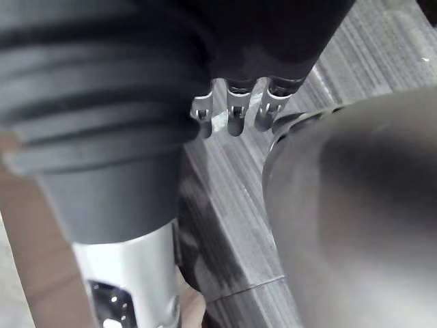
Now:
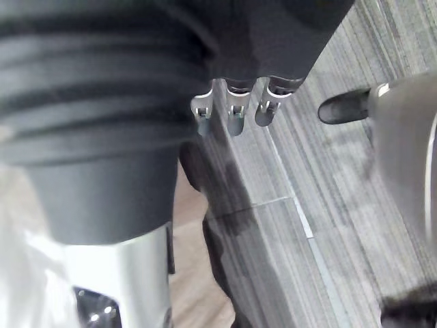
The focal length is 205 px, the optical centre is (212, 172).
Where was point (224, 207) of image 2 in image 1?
[222, 289]
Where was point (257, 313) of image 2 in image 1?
out of view
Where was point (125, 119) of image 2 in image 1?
on the gripper
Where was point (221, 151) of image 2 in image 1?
[213, 232]
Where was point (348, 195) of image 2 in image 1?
hidden
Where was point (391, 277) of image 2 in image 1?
out of view
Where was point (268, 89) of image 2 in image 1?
on the gripper
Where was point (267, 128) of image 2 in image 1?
[253, 209]
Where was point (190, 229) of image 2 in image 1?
out of view
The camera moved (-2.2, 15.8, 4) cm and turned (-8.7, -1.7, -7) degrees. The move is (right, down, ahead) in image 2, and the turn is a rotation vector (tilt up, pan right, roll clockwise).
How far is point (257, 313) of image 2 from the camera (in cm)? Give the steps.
Match in image 1: out of view, so can't triangulate
Depth ≈ 65.7 cm
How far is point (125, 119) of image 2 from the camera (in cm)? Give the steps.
Match in image 1: it moves with the camera, so can't triangulate
Depth ≈ 4.7 cm
